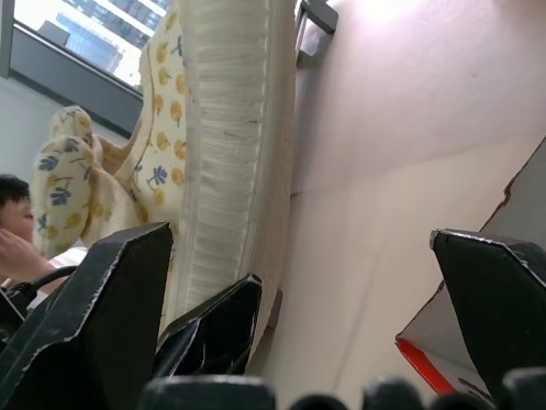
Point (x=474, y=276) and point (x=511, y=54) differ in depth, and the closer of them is point (x=474, y=276).
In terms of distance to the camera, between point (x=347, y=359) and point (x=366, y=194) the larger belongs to point (x=366, y=194).
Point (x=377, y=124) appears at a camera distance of 403 millimetres.
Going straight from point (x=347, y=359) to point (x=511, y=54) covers 241 millimetres.
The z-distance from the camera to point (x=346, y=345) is 312 millimetres.
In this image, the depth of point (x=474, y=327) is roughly 88 millimetres.
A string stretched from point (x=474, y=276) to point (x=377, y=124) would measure 332 millimetres.
